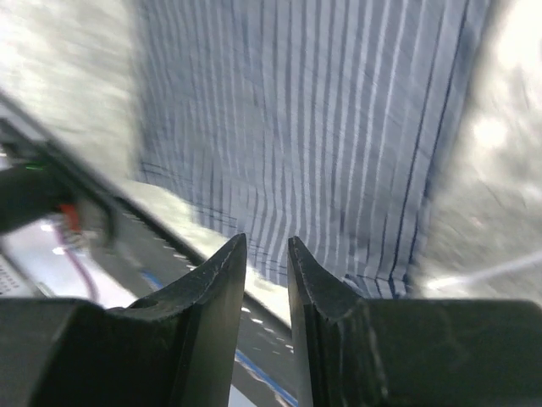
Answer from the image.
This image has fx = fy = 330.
side shift to align with the striped fabric at pixel (301, 118) (inches): right: 0.7
remaining TCP advance to the striped fabric at pixel (301, 118) (inches): 2.1
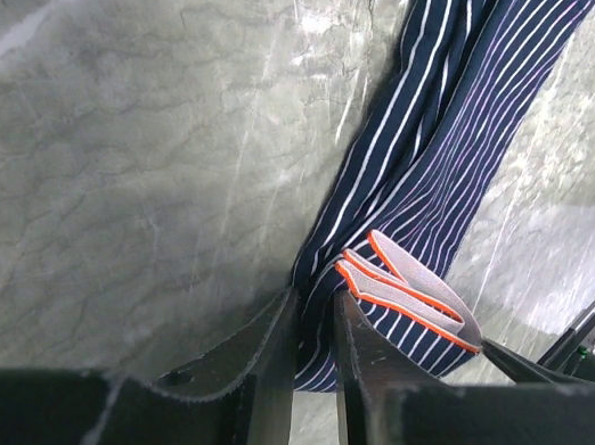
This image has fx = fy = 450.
side shift to align with the striped fabric at pixel (486, 34) (inches): right: 2.4
remaining TCP advance to the striped fabric at pixel (486, 34) (inches): 3.4
